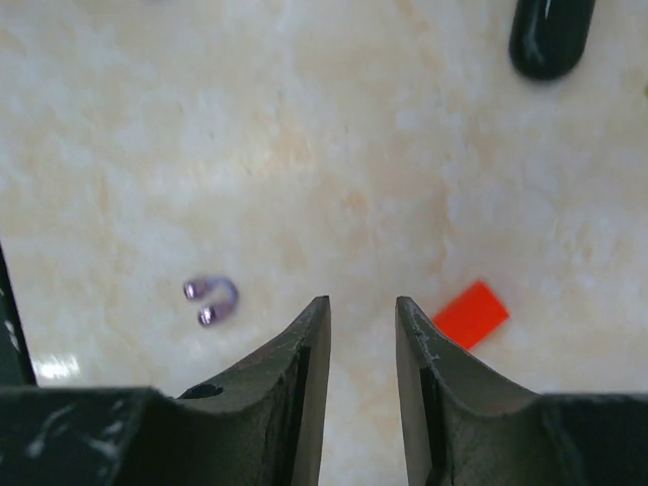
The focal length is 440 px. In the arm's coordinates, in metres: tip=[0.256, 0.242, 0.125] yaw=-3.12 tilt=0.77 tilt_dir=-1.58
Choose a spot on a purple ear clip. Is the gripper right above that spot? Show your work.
Purple ear clip: pixel (199, 286)
Where the gripper would land: (360, 262)
Offset right in the picture ≈ -0.092 m
Offset up in the picture ≈ -0.014 m
Picture right, in the arm's axes = (cos(yaw), sin(yaw)) = (cos(-3.12), sin(-3.12)) = (-1.000, -0.022)
Picture up, in the arm's axes = (-sin(yaw), cos(yaw)) = (0.022, -1.000)
Move = offset right × picture right + offset up × picture up = -0.092 × (-1.000, -0.022) + (-0.014) × (0.022, -1.000) = (0.092, 0.016) m
Goal = tip + move = (0.256, 0.242) + (0.092, 0.016) = (0.348, 0.258) m
Distance to move = √(0.092² + 0.016²) = 0.093 m
Lined up (within 0.02 m)? 0.093 ≥ 0.02, so no
